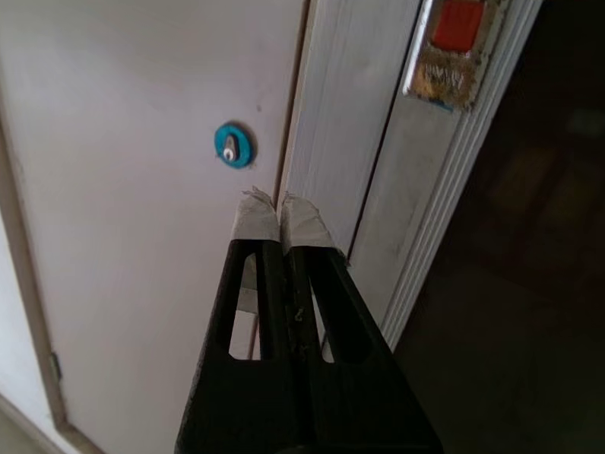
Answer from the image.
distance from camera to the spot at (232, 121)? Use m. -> The spot at (232, 121) sits about 0.507 m away.
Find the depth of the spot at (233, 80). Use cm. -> 48.3 cm, roughly.
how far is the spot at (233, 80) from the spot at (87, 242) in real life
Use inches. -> They're about 17.2 in apart.
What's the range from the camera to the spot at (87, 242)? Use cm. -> It's 76.8 cm away.
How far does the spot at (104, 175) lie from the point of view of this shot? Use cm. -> Approximately 66.2 cm.
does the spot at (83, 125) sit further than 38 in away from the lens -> No
